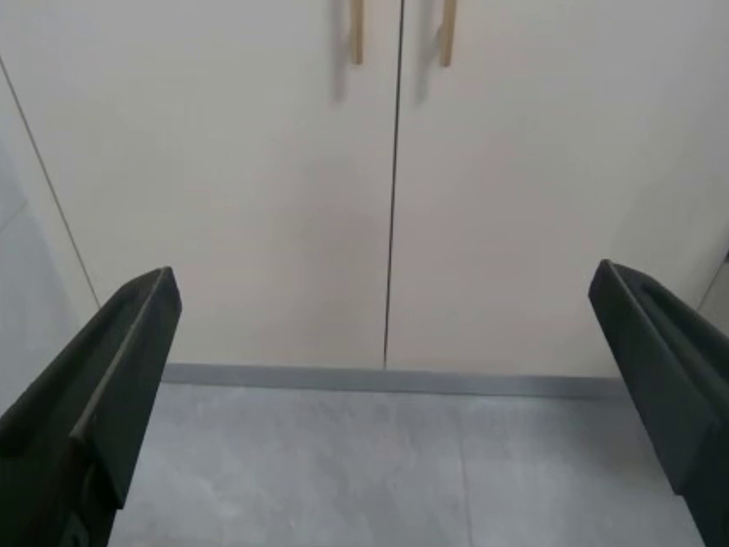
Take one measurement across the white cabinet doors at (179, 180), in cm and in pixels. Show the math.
Actual size ≈ 40.8 cm
Edges: (52, 180), (390, 180)
Size in pixels = 390 − 52 = 338 px
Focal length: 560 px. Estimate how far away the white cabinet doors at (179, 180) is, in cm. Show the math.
Distance from the camera = focal length × actual size ÷ size in pixels = 560 × 40.8 ÷ 338 = 67.6 cm
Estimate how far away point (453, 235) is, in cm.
70.3
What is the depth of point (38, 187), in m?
0.678
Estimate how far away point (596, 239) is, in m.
0.694
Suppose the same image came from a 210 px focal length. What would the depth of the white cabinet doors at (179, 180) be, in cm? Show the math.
Distance from the camera = focal length × actual size ÷ size in pixels = 210 × 40.8 ÷ 338 = 25.3 cm
